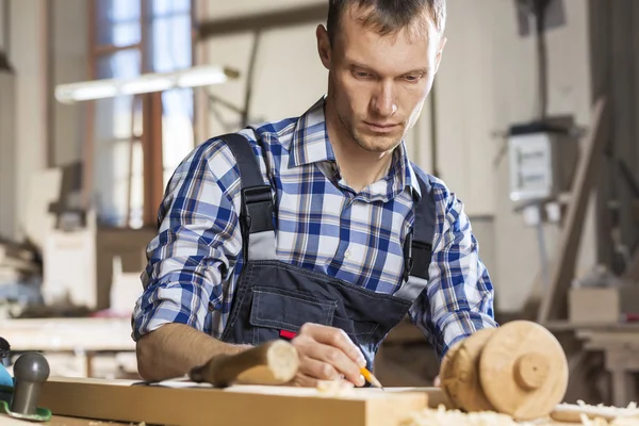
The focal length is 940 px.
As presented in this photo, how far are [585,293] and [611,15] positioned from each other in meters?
2.04

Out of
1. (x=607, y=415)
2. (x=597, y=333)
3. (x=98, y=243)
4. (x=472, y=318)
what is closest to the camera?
(x=607, y=415)

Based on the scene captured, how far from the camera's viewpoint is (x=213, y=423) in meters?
1.14

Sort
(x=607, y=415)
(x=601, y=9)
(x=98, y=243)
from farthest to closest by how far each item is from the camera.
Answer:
(x=98, y=243) > (x=601, y=9) > (x=607, y=415)

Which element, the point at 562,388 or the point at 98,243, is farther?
the point at 98,243

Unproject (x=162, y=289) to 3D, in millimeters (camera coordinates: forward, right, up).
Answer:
(1678, -281, -136)

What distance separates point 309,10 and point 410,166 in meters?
5.98

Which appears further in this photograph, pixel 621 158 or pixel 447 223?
pixel 621 158

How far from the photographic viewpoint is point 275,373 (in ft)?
3.50

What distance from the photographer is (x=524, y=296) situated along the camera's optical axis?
6.55 m

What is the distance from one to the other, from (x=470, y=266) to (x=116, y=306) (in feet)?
18.4

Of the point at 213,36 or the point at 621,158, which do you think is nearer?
the point at 621,158

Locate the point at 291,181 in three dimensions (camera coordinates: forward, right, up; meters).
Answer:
(1.92, -0.06, 0.06)

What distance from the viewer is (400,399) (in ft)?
3.55

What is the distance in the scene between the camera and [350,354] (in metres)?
1.37

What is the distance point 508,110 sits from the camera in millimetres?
6578

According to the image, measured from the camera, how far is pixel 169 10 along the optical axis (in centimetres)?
834

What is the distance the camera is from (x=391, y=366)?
6.07 meters

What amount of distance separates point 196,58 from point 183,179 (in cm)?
648

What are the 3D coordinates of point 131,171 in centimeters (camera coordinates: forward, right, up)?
(842, -169, 37)

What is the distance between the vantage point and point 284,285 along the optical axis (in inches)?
73.6

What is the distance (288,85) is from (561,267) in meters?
2.89

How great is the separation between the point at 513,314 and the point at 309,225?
16.0 feet
